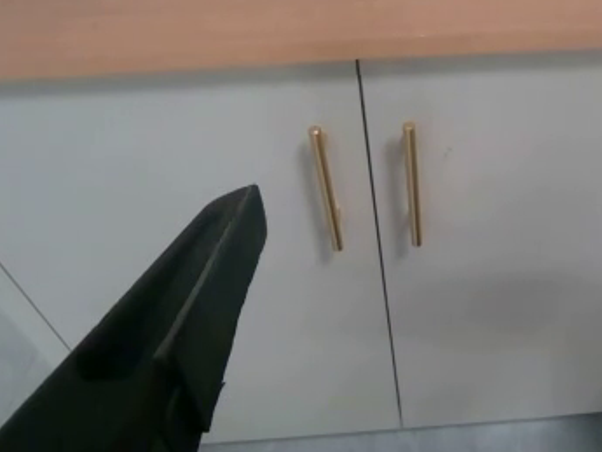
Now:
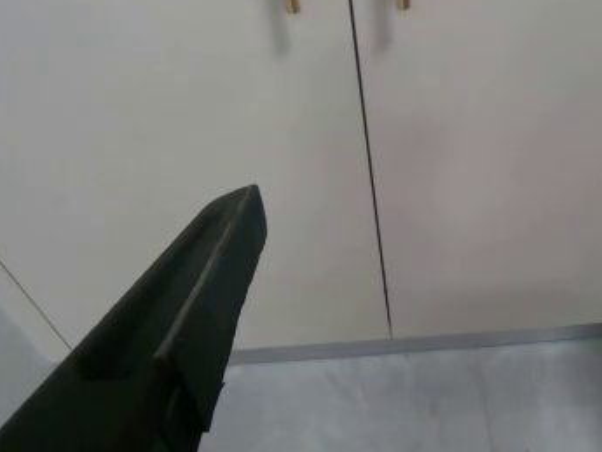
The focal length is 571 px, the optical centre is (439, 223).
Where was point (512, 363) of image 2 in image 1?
[501, 438]
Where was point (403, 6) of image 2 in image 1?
[417, 242]
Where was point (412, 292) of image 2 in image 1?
[419, 396]
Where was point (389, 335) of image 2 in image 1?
[400, 426]
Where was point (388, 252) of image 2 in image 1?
[400, 372]
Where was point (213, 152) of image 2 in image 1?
[270, 318]
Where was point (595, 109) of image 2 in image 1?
[561, 284]
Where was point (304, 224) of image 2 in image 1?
[336, 357]
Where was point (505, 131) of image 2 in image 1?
[492, 299]
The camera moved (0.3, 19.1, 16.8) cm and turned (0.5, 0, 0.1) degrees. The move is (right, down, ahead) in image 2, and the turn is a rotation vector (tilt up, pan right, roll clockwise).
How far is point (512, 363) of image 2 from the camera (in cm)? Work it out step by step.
In image 1: (501, 438)
Lens distortion: small
With the camera's turn undone = (501, 438) rotated by (-0.5, 0, -0.1) degrees = (502, 444)
Disparity in y = 444 - 363 = 81 px
Pixels from centre = 444 - 223 = 221 px
Depth = (focal length · move down - pixels from centre · move ahead) / disparity = (571 · 19.1 - 221 · 16.8) / 81 = (10906.1 - 3712.8) / 81 = 7193.3 / 81 = 88.8 cm
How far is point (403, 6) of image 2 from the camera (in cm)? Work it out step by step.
In image 1: (417, 242)
Lens distortion: small
With the camera's turn undone = (417, 242) rotated by (-0.5, 0, -0.1) degrees = (417, 247)
Disparity in y = 247 - 6 = 241 px
Pixels from centre = 247 - 223 = 24 px
Depth = (focal length · move down - pixels from centre · move ahead) / disparity = (571 · 19.1 - 24 · 16.8) / 241 = (10906.1 - 403.2) / 241 = 10502.9 / 241 = 43.6 cm
